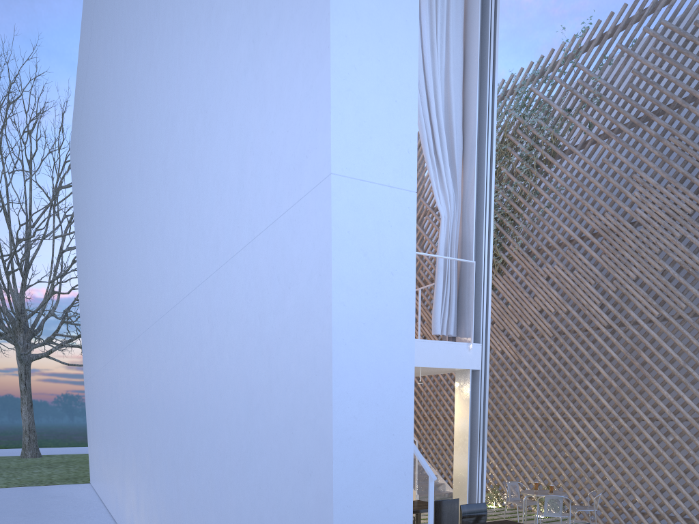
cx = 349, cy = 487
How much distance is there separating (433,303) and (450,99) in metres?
1.22

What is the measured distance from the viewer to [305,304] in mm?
1171

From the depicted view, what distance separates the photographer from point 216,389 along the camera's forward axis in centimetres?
181

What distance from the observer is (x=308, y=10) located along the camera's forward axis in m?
1.08

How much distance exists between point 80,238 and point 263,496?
21.9 ft

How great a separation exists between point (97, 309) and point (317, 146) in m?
4.92

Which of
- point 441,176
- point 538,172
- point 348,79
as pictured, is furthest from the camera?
point 538,172

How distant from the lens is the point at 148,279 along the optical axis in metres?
2.79

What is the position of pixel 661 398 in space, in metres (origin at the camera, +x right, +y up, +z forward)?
(2.46, 0.70, 4.43)

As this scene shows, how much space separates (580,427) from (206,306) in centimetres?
400

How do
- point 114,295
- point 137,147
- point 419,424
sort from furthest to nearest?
point 419,424
point 114,295
point 137,147

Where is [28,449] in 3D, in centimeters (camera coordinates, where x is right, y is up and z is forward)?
(-721, 86, 1261)

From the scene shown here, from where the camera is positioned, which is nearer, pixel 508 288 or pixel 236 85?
pixel 236 85

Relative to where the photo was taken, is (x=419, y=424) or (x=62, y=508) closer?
(x=62, y=508)

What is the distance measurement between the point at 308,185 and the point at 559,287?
4.61 m

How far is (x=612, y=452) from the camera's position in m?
4.74

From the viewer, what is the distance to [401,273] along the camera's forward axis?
1.13m

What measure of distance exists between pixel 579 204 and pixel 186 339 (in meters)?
5.86

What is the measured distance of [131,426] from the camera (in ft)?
12.1

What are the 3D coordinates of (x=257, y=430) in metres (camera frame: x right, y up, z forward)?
(-0.25, 0.15, 1.49)

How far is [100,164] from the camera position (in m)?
4.30

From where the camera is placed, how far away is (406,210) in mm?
1119

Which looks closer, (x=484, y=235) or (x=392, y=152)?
(x=392, y=152)
